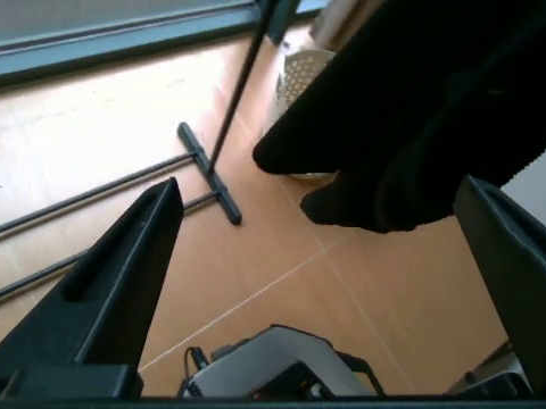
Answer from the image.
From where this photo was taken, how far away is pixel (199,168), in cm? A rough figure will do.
Pixel (199,168) sits about 129 cm away.
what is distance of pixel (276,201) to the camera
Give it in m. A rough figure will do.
Approximately 1.36 m.
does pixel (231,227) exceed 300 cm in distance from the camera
No.
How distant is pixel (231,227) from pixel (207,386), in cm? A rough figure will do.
Approximately 56 cm.
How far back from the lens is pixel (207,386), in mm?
The camera is 803 mm from pixel (207,386).
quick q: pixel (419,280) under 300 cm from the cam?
Yes.
